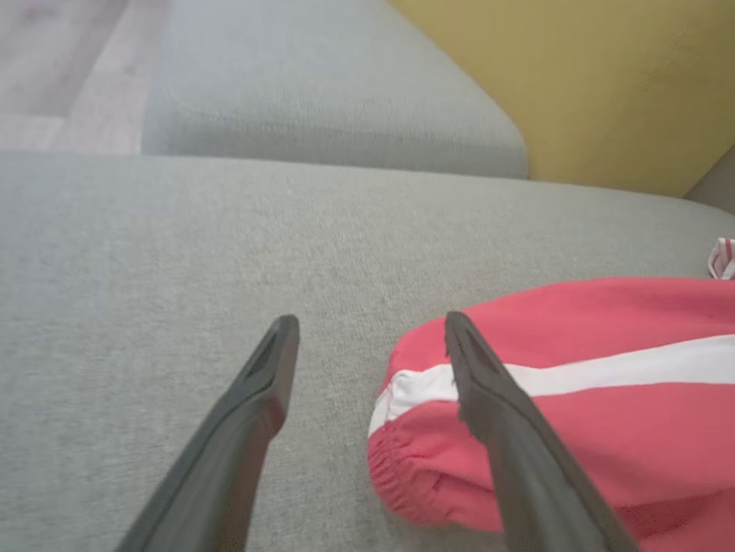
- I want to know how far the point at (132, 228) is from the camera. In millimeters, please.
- Its depth is about 221 mm.
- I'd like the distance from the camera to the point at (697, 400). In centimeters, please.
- It's roughly 12.4 cm from the lens.
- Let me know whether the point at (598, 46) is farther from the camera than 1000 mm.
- No.
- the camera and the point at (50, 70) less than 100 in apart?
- Yes.
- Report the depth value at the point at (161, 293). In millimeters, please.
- The camera is 190 mm from the point at (161, 293).
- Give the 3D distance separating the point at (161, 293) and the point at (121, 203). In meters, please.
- Around 0.089 m.
